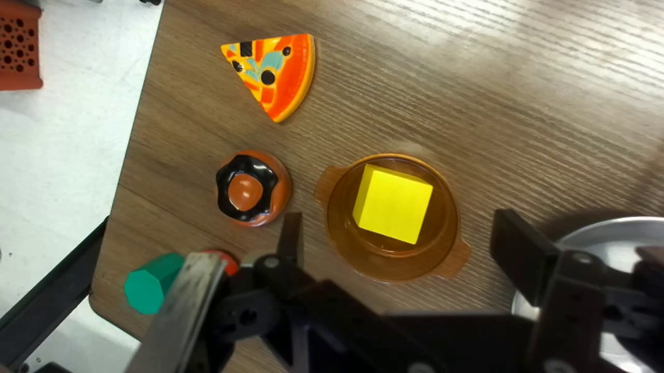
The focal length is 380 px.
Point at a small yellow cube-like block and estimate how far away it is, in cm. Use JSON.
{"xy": [395, 193], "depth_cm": 24.9}
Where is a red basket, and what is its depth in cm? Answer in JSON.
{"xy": [19, 14], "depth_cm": 106.4}
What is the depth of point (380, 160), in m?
0.268
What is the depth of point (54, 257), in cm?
131.4
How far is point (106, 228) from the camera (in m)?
0.354
